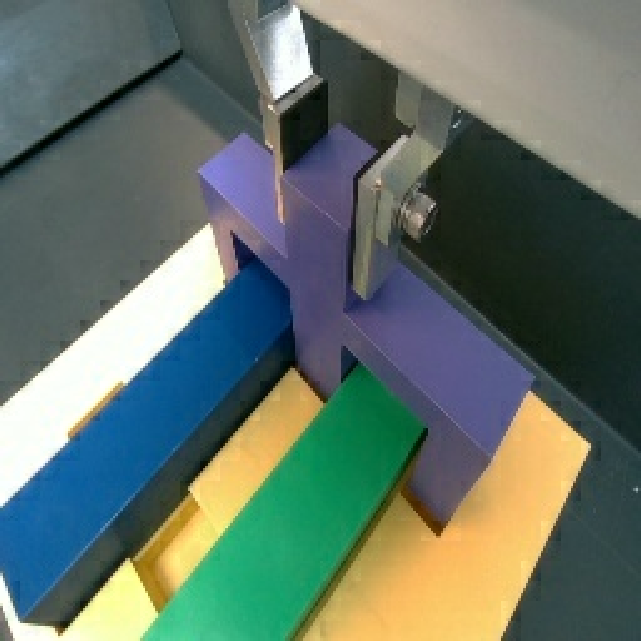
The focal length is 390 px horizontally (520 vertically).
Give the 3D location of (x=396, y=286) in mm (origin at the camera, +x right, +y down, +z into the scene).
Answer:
(33, -10, 156)

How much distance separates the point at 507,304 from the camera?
27.3 centimetres

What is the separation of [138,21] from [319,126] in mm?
381

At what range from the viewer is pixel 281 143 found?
0.13 meters

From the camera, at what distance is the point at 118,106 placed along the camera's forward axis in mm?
404

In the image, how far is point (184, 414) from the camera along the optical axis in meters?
0.17

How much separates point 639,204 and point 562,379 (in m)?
0.24

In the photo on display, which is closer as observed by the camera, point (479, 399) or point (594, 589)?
point (479, 399)

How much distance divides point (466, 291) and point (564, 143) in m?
0.24

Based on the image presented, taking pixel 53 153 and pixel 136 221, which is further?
pixel 53 153

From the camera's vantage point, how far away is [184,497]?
19.1 cm

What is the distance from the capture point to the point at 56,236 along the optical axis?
1.080ft

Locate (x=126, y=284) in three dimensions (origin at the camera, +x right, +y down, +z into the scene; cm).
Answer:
(-14.7, -2.1, 30.7)

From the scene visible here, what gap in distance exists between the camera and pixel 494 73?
66 mm

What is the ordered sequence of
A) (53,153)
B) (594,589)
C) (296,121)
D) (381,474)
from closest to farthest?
(296,121) < (381,474) < (594,589) < (53,153)

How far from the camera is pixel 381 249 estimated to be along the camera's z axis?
0.421 feet

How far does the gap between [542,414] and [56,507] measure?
228mm

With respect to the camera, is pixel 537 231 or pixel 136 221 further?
pixel 136 221

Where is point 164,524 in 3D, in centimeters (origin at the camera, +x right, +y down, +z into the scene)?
(-7.3, 7.5, 18.9)

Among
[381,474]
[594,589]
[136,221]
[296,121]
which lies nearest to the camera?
[296,121]

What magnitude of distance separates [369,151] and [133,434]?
132 mm

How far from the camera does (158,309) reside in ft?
0.76

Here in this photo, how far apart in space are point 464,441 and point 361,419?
0.147 ft
